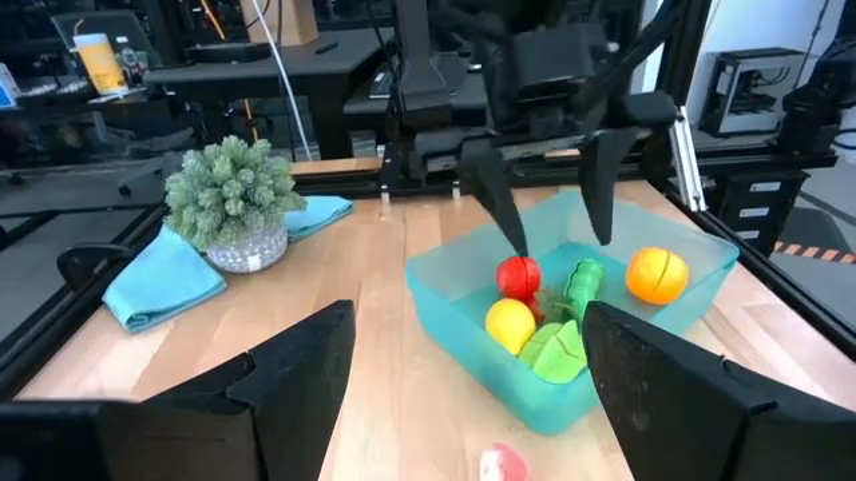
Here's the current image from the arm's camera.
[request] Advance the TCP 0.55 m along its approach direction: would it remain short of the small orange toy fruit near (658, 271)? Write 1 for yes and 0 for no.
[reply] 0
[request] Right or left: which way to slide the gripper toward the small orange toy fruit near (658, 271)?
[reply] Right.
